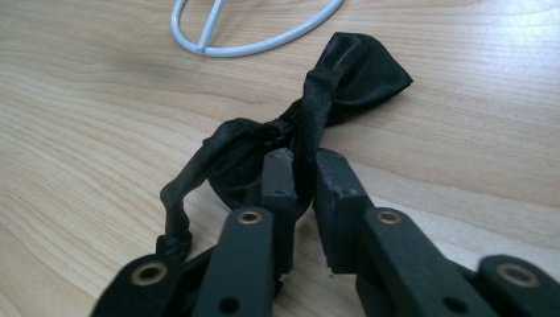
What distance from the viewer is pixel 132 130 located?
17.0 centimetres

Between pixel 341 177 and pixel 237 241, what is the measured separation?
1.35 inches

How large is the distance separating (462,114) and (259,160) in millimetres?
88

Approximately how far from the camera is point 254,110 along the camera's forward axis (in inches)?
5.95

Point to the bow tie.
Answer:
[344, 73]

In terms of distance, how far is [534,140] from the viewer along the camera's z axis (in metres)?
0.106

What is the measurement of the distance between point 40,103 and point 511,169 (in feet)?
0.948

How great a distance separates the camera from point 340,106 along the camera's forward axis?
0.124 meters

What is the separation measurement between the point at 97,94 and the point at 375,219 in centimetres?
20.7

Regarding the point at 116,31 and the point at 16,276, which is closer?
the point at 16,276

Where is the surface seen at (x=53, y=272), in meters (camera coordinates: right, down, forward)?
(-0.106, 0.054, 0.134)

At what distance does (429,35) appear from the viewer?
5.71 inches

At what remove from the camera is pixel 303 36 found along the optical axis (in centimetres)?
17.0

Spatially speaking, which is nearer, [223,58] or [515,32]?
[515,32]

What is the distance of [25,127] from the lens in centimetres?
20.2

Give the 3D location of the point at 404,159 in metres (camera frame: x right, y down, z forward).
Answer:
(0.051, 0.000, 0.116)

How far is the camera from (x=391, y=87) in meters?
0.122

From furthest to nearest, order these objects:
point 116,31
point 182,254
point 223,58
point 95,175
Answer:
point 116,31 > point 223,58 > point 95,175 > point 182,254
